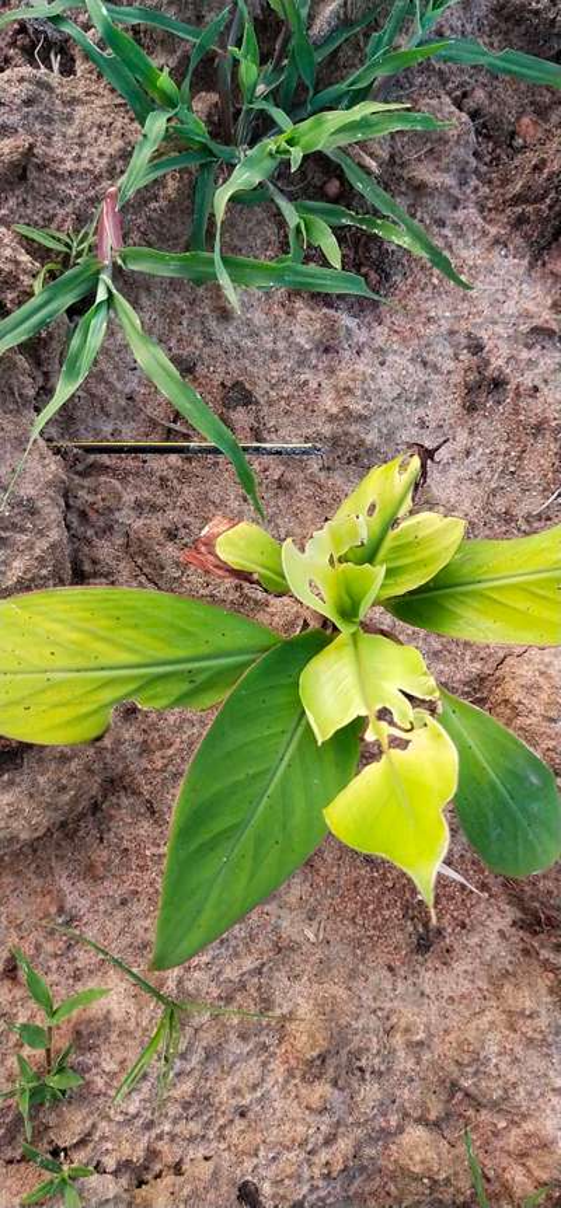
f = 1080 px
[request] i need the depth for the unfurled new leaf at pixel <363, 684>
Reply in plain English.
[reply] The depth of the unfurled new leaf at pixel <363, 684> is 0.652 m.
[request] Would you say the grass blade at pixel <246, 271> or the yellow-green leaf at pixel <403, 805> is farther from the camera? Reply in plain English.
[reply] Of the pair the grass blade at pixel <246, 271> and the yellow-green leaf at pixel <403, 805>, the one farther out is the grass blade.
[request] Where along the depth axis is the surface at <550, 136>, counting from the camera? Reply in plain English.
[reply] Along the camera's viewing axis, the surface at <550, 136> is 0.934 m out.
